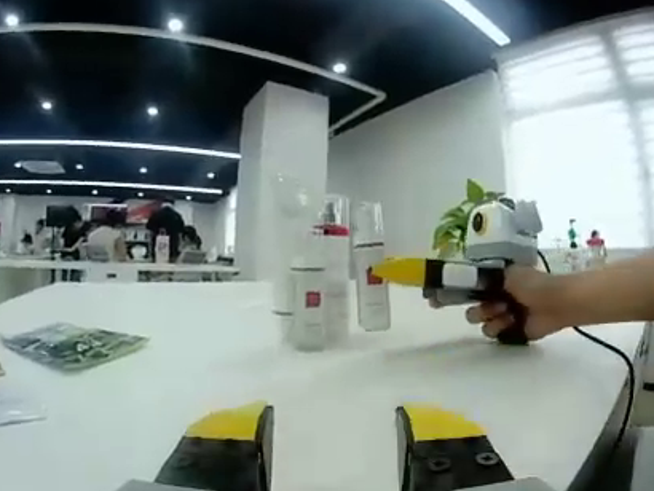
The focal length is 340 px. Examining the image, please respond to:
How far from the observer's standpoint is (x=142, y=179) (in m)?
4.951

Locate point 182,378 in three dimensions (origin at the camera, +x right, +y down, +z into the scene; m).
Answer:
(-0.103, 0.095, 0.213)

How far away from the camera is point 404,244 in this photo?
10.508 feet

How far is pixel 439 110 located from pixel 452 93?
21.9cm

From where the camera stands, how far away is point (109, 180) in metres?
4.753

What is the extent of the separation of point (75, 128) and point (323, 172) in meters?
3.593

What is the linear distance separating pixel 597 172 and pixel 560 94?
2.177 ft

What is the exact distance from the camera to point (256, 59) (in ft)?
9.197

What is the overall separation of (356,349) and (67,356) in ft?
0.882

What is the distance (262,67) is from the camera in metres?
2.931

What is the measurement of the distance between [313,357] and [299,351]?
0.083 ft

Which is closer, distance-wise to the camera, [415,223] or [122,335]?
[122,335]

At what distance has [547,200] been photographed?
6.699 feet

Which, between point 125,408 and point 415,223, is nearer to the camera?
point 125,408

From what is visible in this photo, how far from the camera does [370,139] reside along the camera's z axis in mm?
3731

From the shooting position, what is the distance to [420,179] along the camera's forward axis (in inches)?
121.34

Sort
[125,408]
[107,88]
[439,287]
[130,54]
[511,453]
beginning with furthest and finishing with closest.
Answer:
1. [107,88]
2. [130,54]
3. [439,287]
4. [125,408]
5. [511,453]

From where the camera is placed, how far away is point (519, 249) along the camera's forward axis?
0.995 ft

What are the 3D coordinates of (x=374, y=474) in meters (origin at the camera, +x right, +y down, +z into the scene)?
(0.019, 0.095, 0.116)

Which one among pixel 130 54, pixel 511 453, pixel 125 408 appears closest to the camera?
pixel 511 453

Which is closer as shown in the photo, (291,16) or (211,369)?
(211,369)

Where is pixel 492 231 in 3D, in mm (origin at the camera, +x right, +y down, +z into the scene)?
(169, -14, 317)

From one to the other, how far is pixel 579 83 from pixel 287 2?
223.8 cm
